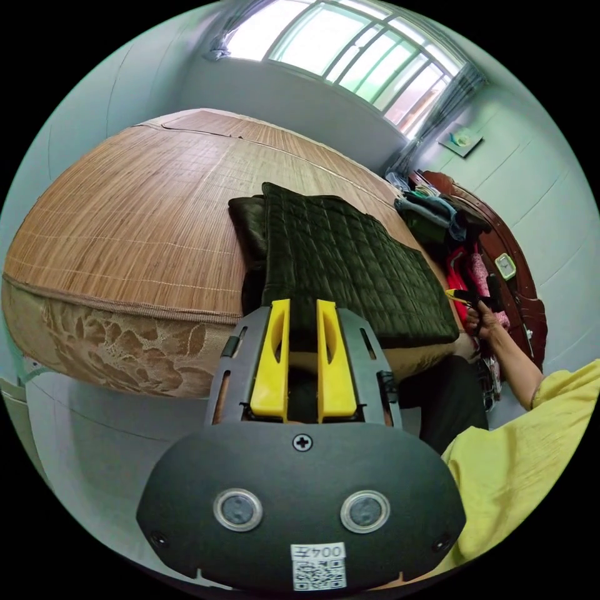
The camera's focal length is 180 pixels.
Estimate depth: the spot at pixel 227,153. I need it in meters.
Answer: Approximately 0.419 meters.
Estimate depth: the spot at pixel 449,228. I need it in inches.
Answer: About 30.0 inches from the camera.
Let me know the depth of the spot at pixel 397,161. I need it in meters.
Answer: About 1.601 meters from the camera.
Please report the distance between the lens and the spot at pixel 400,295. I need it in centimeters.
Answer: It's 34.2 centimeters away.
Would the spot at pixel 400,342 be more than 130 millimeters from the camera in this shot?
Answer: yep
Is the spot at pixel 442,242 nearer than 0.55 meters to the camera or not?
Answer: nope
